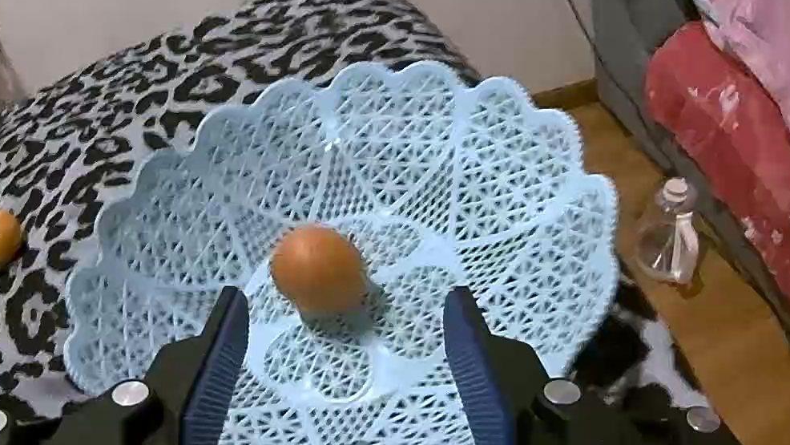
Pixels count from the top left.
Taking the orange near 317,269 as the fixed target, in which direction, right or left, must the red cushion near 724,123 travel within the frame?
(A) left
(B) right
(A) left
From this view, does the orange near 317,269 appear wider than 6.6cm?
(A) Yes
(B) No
(B) No
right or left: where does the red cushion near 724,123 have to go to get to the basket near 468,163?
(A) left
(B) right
(A) left
